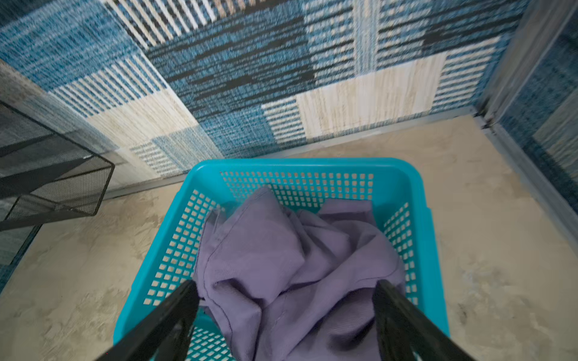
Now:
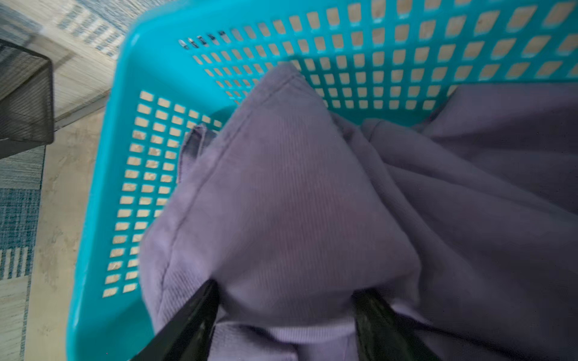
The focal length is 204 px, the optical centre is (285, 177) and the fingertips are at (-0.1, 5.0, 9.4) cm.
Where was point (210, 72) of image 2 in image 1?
[228, 184]
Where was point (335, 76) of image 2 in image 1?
[285, 191]
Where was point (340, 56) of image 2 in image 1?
[286, 185]
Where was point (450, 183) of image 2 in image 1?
[323, 229]
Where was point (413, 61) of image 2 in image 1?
[312, 189]
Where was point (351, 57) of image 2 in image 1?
[290, 186]
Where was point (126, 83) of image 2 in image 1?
[189, 185]
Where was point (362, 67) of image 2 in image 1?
[294, 189]
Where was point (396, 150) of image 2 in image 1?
[306, 219]
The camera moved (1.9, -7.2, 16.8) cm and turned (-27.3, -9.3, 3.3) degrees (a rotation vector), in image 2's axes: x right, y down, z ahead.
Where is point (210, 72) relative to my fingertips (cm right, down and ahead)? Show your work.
In image 1: (228, 184)
Lens distortion: small
Corrected for the turn = (228, 184) rotated by (27.3, 9.3, -3.3) degrees = (257, 84)
Shift in x = 257 - 210 = 47 px
Pixels from centre = 257 - 285 = -28 px
Depth = (focal length * move right - pixels from centre * move ahead) / shift = (204 * 1.9 - (-28) * 16.8) / 47 = (387.6 - (-470.4)) / 47 = 858 / 47 = 18.3 cm
Right of the camera ≈ -6.7 cm
Down from the camera ≈ -8.9 cm
Offset = (right, down, depth) - fingertips = (-6.7, -8.9, 18.3) - (-0.1, 5.0, 9.4) = (-6.6, -13.9, 8.9) cm
Between the fingers? no
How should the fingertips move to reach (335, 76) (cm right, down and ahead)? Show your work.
In image 1: (285, 191)
Lens distortion: small, but non-square pixels can throw off triangulation
Estimated depth ≈ 14.0 cm
Right of the camera ≈ 3.4 cm
Down from the camera ≈ -6.5 cm
Offset = (right, down, depth) - fingertips = (3.4, -6.5, 14.0) - (-0.1, 5.0, 9.4) = (3.5, -11.5, 4.6) cm
Between the fingers? no
